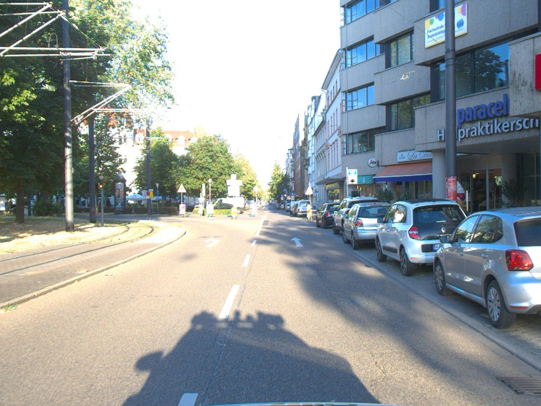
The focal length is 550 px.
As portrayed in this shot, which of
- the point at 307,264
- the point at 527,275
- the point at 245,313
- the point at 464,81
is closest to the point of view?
the point at 527,275

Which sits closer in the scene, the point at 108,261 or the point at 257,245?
the point at 108,261

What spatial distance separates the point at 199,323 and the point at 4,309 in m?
3.12

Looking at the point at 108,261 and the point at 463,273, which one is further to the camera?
the point at 108,261

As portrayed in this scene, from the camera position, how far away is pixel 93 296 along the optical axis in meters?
9.29

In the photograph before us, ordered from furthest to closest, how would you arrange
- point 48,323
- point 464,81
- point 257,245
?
point 464,81
point 257,245
point 48,323

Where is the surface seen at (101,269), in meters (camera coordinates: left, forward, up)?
(3.99, 13.02, -1.49)

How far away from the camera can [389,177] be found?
33530mm

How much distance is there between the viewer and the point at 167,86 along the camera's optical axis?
49834mm

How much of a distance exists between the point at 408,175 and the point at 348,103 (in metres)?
21.8

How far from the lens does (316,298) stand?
9.05 meters

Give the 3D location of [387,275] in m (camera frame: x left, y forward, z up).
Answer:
(-2.60, 12.07, -1.54)

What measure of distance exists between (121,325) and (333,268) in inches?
274

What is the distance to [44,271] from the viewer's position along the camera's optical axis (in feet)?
41.2

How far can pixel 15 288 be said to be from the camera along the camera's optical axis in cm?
999

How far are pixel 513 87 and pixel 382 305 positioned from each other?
9.52 metres

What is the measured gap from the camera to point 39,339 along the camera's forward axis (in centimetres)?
650

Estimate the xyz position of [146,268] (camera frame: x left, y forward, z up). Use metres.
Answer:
(3.09, 13.69, -1.55)

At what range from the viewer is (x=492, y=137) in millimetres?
21659

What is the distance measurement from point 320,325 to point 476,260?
244 cm

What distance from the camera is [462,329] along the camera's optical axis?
23.0ft

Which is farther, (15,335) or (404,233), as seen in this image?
(404,233)

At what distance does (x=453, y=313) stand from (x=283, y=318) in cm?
252
